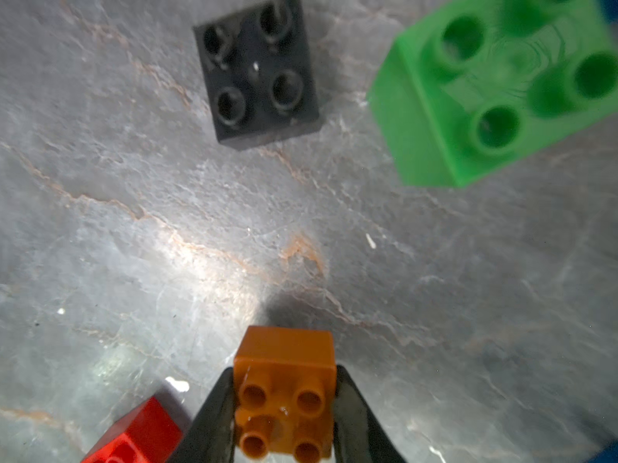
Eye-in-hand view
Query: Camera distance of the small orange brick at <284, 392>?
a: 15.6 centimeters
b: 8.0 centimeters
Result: b: 8.0 centimeters
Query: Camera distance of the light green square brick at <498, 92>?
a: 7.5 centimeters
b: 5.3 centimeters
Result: b: 5.3 centimeters
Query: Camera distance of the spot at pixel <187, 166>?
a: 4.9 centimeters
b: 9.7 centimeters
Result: b: 9.7 centimeters
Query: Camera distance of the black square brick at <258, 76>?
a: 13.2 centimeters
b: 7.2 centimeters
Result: b: 7.2 centimeters
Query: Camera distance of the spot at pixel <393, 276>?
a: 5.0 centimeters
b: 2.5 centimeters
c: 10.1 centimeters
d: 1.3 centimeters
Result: c: 10.1 centimeters
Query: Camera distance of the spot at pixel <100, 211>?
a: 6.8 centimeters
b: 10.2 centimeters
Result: b: 10.2 centimeters
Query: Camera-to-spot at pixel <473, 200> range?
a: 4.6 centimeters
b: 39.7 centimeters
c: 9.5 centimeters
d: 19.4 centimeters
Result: c: 9.5 centimeters
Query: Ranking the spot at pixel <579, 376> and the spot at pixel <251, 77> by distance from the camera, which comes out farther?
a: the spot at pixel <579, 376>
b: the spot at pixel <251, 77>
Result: a: the spot at pixel <579, 376>
